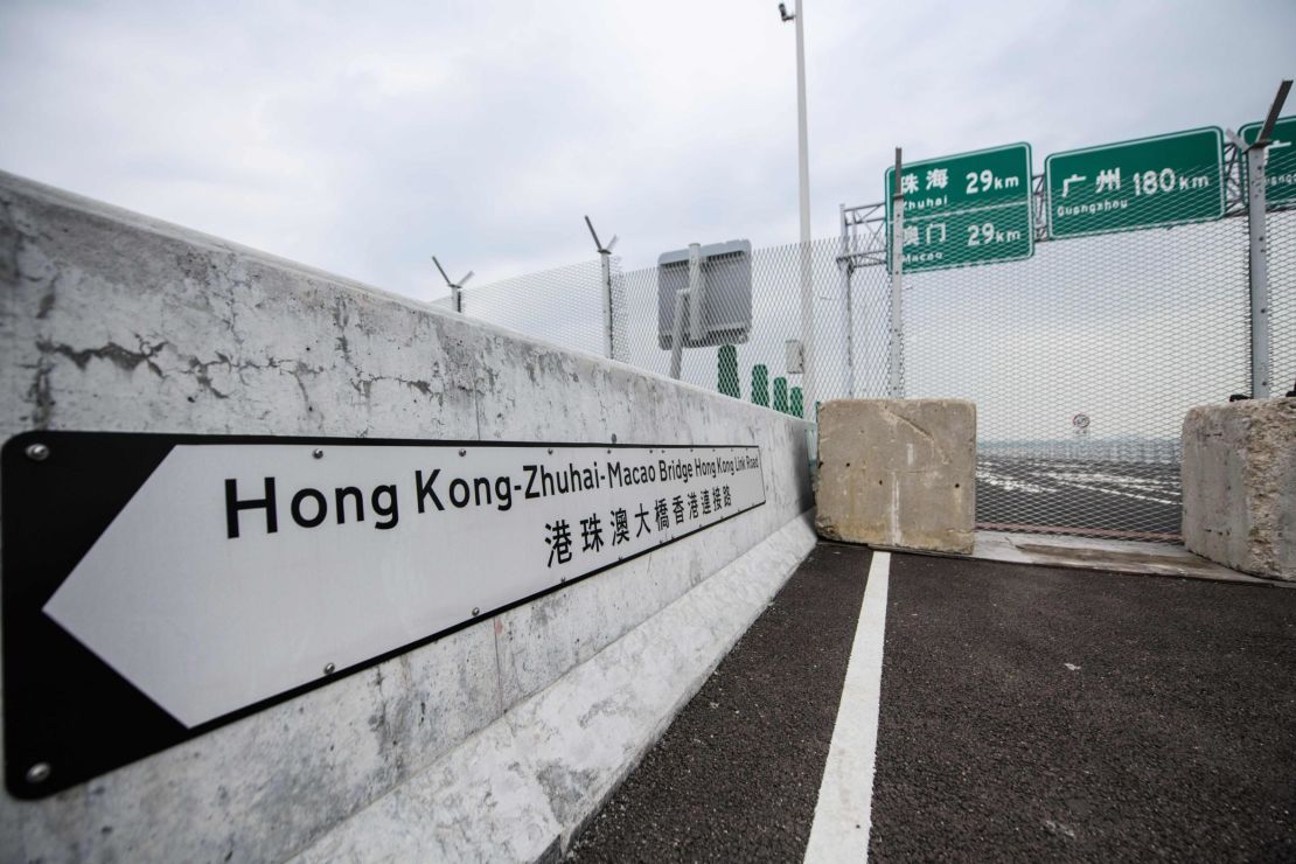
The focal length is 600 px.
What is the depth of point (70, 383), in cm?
123.6
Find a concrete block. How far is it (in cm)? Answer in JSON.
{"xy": [898, 473], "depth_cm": 359.9}
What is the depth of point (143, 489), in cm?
126.0
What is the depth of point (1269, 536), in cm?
306.9
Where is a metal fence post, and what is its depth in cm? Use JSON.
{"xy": [1258, 271], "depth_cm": 403.8}
